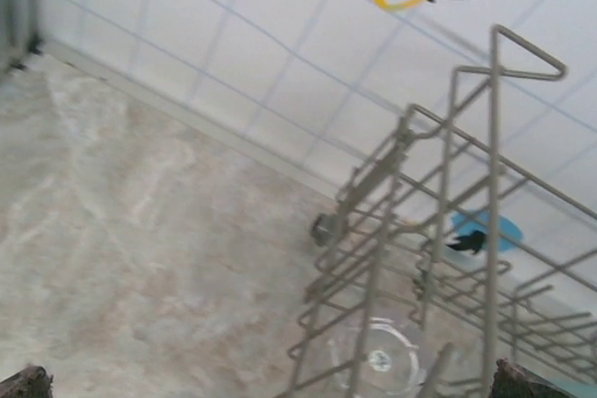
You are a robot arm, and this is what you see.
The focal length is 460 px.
**Question:** Is the rack seen at (494, 185) leftwards compared to the claw?
1. Yes
2. No
**Answer:** 2. No

**Question:** how far do I still have to push forward to be even with the rack seen at (494, 185)
1. 71 mm
2. 23 mm
3. 126 mm
4. 40 mm
**Answer:** 3. 126 mm

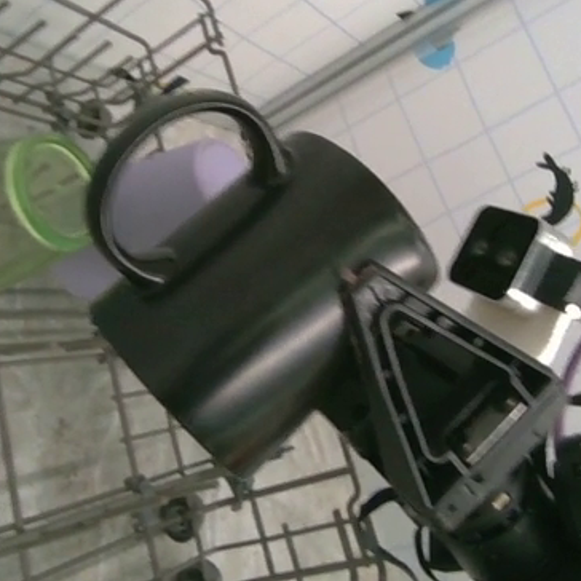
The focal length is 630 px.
**Question:** Is the mug seen at (256, 289) leftwards compared to the claw?
1. No
2. Yes
**Answer:** 2. Yes

**Question:** how far do I still have to push forward to be even with the mug seen at (256, 289)
1. 89 mm
2. 179 mm
**Answer:** 1. 89 mm

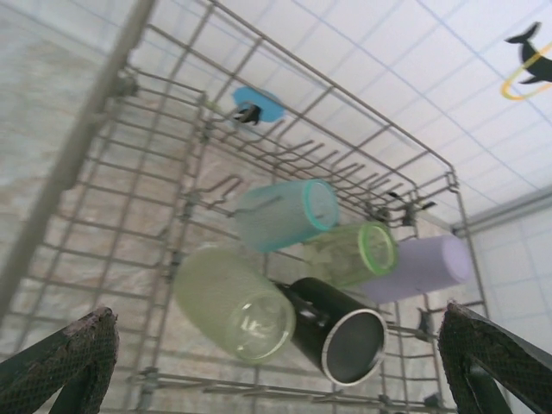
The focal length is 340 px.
**Question:** Is the green-rimmed cup seen at (354, 254) leftwards compared to the claw?
1. Yes
2. No
**Answer:** 2. No

**Question:** how far do I still have to push forward to be even with the black mug
1. 308 mm
2. 605 mm
3. 1189 mm
4. 157 mm
**Answer:** 4. 157 mm

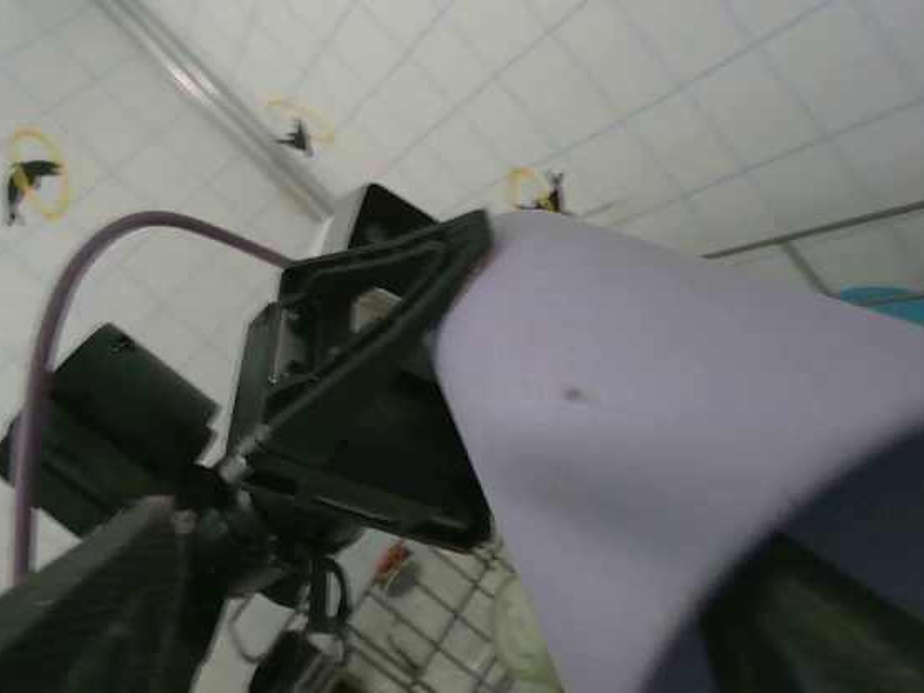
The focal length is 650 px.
**Question:** Is the cup seen at (665, 393) leftwards compared to the claw?
1. Yes
2. No
**Answer:** 2. No

